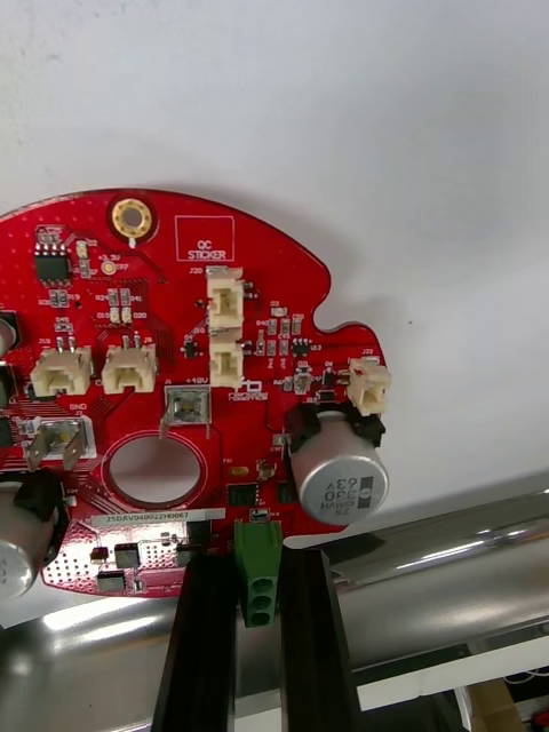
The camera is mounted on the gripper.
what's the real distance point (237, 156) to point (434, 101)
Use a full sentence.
The vector from point (237, 156) to point (434, 101) has a length of 1.4 inches.
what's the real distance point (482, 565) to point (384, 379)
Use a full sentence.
The vector from point (482, 565) to point (384, 379) has a length of 3.6 inches.
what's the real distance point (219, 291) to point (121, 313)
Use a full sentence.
The vector from point (219, 291) to point (121, 313) has a length of 0.7 inches.
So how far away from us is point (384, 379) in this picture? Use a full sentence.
The estimated depth of point (384, 379) from the camera is 3.3 inches.
